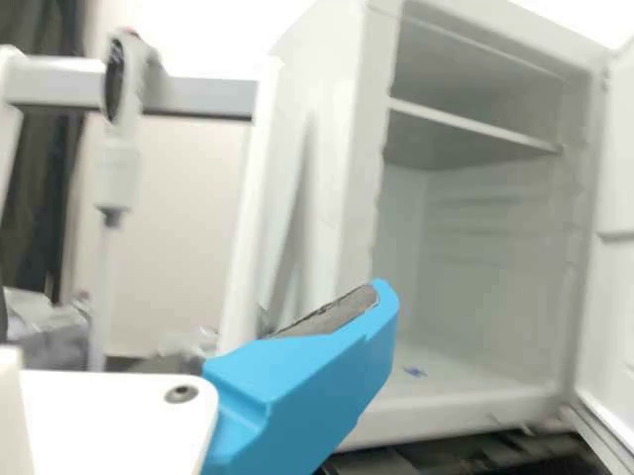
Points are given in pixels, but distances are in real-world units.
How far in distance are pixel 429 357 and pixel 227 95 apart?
0.408 metres

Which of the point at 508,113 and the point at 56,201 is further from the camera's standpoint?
the point at 56,201

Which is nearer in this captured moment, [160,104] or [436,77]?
[160,104]

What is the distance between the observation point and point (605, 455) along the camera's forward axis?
39.7 cm

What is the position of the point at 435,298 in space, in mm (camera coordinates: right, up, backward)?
(179, -96, -679)

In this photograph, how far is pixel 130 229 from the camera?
4.032 feet

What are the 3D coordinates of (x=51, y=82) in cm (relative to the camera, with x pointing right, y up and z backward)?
(-27.4, 15.8, -44.4)

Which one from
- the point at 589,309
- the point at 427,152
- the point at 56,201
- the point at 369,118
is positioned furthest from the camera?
the point at 56,201

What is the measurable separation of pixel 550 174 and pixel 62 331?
57.0cm

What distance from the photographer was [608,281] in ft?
1.470

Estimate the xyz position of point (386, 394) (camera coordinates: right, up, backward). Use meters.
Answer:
(0.064, -0.154, -0.422)

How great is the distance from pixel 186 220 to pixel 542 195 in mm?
948

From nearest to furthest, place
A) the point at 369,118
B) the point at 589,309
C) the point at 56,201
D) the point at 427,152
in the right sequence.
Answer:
the point at 369,118 → the point at 589,309 → the point at 427,152 → the point at 56,201

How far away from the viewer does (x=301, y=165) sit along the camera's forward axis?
0.451 m

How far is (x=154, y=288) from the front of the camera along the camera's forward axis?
1218 mm

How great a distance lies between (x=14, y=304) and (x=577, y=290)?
59.7 centimetres

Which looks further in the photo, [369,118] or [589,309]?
[589,309]

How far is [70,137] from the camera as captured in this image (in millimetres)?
1212

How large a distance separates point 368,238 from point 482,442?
0.843 feet

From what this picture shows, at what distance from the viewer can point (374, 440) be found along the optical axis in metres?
0.392

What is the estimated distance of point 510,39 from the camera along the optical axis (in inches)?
17.91

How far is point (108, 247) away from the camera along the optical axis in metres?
0.382

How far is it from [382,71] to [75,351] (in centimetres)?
42.0
